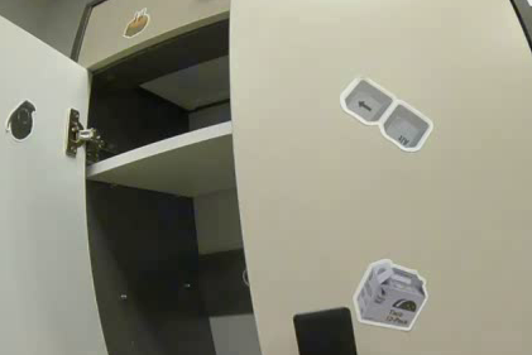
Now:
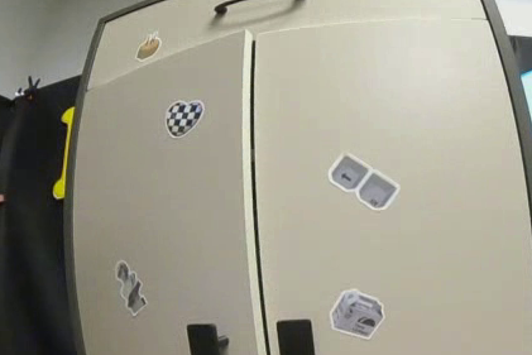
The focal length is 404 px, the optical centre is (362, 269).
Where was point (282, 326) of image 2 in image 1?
[302, 319]
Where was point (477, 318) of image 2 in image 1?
[518, 289]
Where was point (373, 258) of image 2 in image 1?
[397, 226]
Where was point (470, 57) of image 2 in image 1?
[484, 9]
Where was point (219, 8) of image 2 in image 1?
out of view
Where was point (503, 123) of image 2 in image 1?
[527, 74]
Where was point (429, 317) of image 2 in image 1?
[464, 290]
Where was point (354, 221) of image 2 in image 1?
[373, 186]
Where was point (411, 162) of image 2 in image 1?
[431, 118]
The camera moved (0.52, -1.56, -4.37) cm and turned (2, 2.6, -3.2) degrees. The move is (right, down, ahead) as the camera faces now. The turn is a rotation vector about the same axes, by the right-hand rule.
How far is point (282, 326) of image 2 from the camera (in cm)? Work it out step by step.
In image 1: (302, 319)
Lens distortion: too large to triangulate
Depth: about 36.9 cm
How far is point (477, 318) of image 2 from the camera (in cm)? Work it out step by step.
In image 1: (518, 289)
Lens distortion: too large to triangulate
Depth: about 36.3 cm
